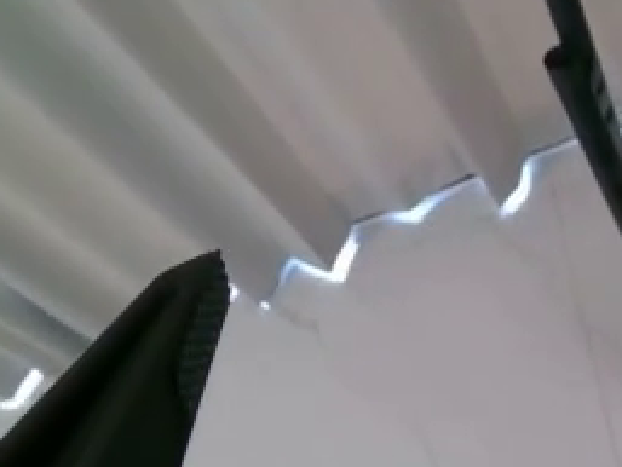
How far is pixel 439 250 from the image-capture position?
1.46 meters

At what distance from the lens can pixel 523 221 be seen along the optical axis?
4.593 ft

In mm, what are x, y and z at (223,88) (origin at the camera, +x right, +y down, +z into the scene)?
(-131, -232, 1347)

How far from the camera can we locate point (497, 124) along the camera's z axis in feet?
4.59

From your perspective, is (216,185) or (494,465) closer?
(494,465)

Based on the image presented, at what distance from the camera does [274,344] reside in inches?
60.51

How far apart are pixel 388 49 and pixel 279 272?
0.53m

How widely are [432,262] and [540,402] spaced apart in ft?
1.28

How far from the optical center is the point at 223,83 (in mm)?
1343

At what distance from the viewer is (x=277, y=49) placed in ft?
4.25

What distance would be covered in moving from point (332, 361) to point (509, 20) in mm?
661

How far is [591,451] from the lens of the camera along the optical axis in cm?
104.8

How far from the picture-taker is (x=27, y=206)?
4.747 ft

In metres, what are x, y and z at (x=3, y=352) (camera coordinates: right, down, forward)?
(-0.598, 0.241, 1.699)

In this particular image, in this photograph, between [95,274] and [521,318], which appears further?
[95,274]

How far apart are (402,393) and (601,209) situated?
0.47 meters

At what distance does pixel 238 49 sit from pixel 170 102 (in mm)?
134

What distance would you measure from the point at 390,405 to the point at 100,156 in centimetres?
61.2

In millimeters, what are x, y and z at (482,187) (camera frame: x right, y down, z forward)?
(334, -89, 1506)

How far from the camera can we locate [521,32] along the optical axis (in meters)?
1.28
